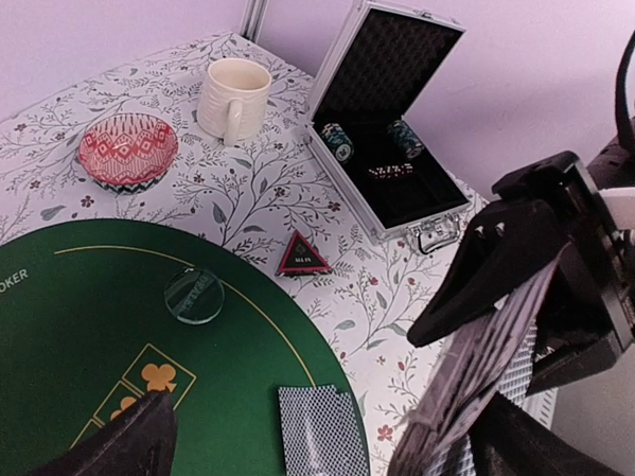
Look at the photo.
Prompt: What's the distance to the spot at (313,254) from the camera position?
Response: about 416 mm

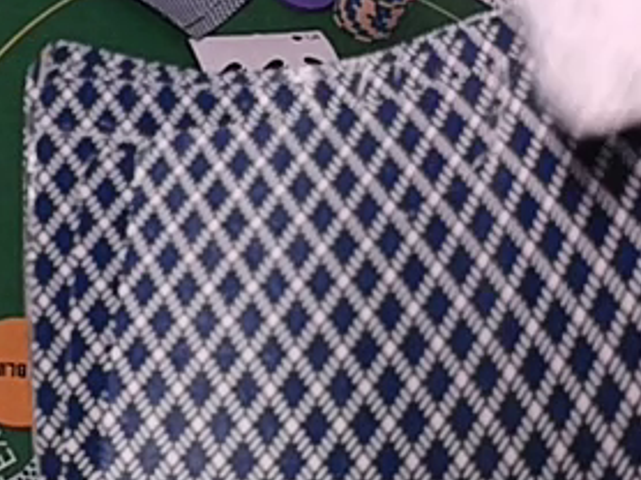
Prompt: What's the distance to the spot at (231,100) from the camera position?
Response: about 73 mm

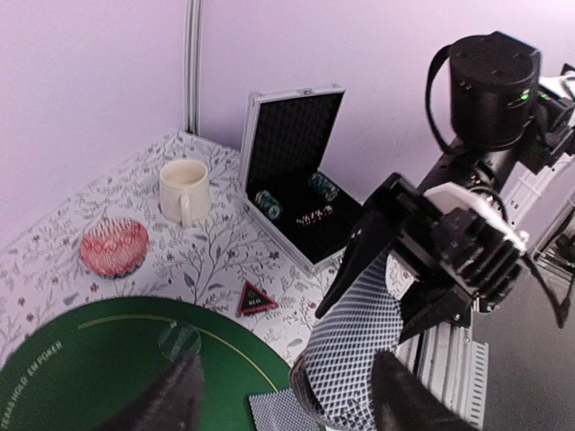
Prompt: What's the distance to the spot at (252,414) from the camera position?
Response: about 325 mm

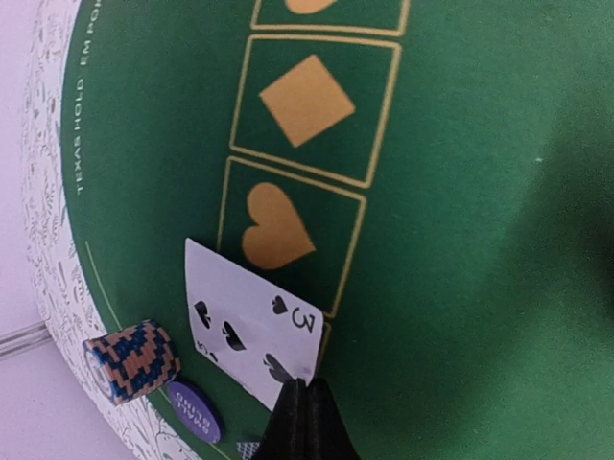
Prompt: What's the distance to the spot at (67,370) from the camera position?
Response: about 433 mm

